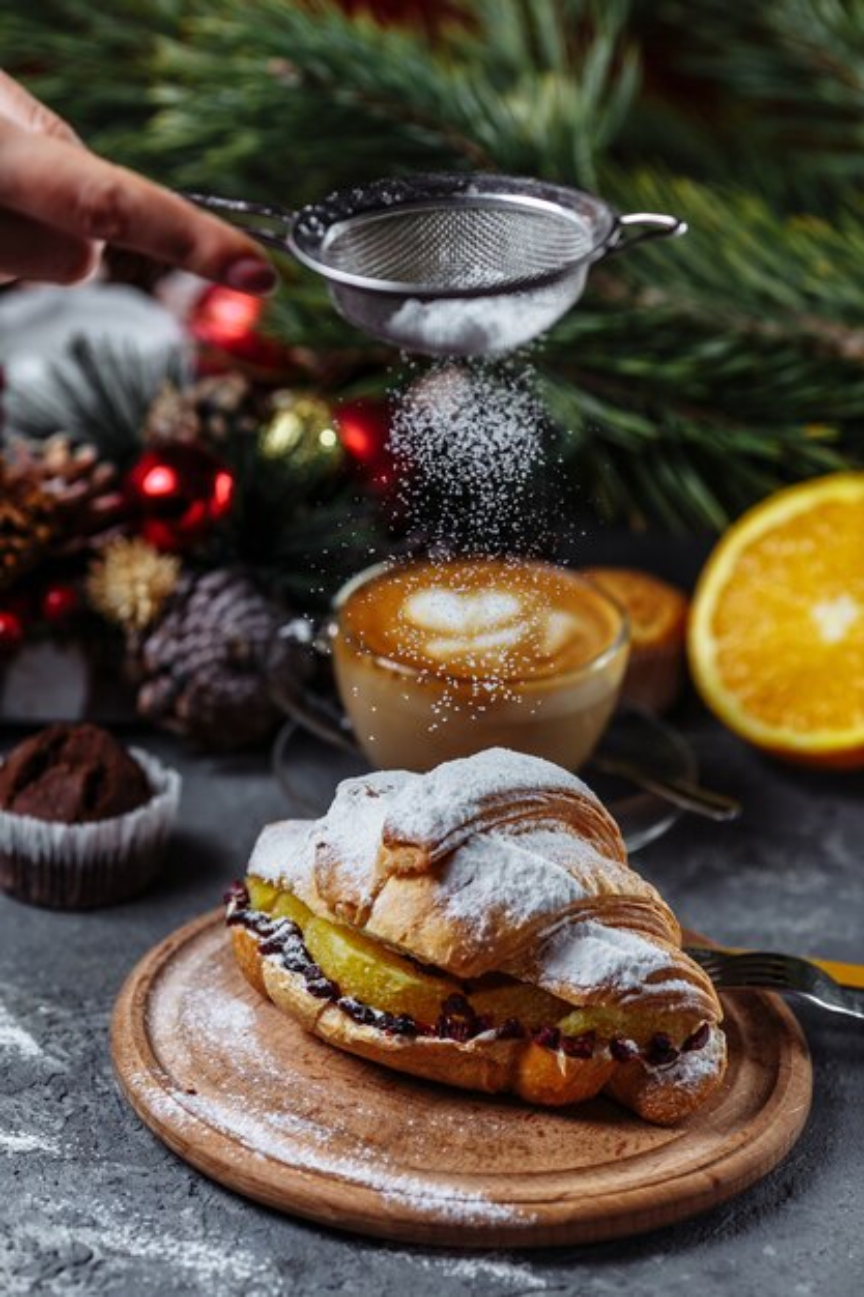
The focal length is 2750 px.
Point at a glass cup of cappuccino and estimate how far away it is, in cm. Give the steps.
Pixel: (477, 659)
Endpoints: (334, 659), (626, 661)
Size in pixels = √((626 − 334)² + (661 − 659)²) = 292 px
Physical size ≈ 9.2 cm
Distance from the camera = focal length × physical size / size in pixels = 2750 × 9.2 / 292 = 86.6 cm
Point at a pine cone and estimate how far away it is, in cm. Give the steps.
Pixel: (212, 661)
Endpoints: (206, 744), (220, 568)
Size in pixels = √((220 − 206)² + (744 − 568)²) = 177 px
Physical size ≈ 6.5 cm
Distance from the camera = focal length × physical size / size in pixels = 2750 × 6.5 / 177 = 101.0 cm
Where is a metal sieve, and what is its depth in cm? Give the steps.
Pixel: (450, 253)
Endpoints: (189, 195), (682, 233)
Size in pixels = √((682 − 189)² + (233 − 195)²) = 494 px
Physical size ≈ 15.1 cm
Distance from the camera = focal length × physical size / size in pixels = 2750 × 15.1 / 494 = 84.1 cm
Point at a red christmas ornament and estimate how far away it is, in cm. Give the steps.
Pixel: (179, 494)
Endpoints: (139, 529), (218, 458)
Size in pixels = √((218 − 139)² + (529 − 458)²) = 106 px
Physical size ≈ 3.9 cm
Distance from the camera = focal length × physical size / size in pixels = 2750 × 3.9 / 106 = 101.2 cm
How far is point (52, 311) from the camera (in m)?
1.298
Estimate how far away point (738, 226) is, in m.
1.085
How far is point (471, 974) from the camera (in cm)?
76.5
